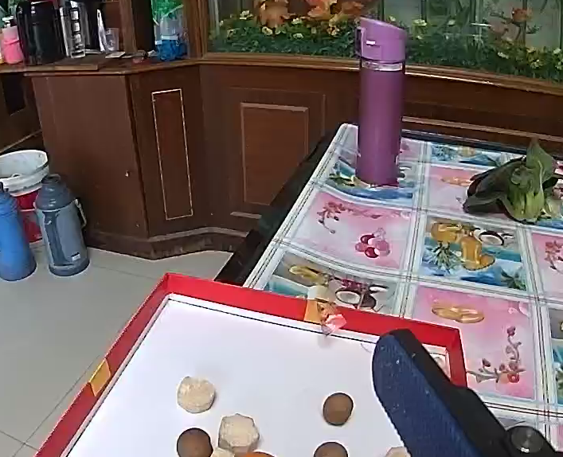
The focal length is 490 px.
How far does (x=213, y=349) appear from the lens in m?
0.39

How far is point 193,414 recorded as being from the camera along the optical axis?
0.33m

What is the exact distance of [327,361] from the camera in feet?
1.27

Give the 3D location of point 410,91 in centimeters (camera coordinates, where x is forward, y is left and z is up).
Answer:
(139.8, -40.0, 39.4)

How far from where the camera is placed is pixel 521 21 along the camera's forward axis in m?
1.30

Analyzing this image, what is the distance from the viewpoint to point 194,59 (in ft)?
4.95

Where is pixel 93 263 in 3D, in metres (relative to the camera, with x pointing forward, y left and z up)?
(1.762, 0.708, -0.138)

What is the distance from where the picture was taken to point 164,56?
4.913 ft

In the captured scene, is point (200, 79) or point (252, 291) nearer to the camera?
point (252, 291)

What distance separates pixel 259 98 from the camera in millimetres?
1536

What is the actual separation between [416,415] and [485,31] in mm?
1536

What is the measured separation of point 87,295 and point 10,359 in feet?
1.22

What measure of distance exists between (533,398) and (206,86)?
56.11 inches

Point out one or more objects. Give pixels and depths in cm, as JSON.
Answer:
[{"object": "red tray", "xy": [99, 383], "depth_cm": 31.7}]

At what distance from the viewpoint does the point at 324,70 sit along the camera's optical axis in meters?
1.43

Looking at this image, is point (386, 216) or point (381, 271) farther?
point (386, 216)

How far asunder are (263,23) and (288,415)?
1.39m

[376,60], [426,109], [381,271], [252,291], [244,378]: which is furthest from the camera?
[426,109]
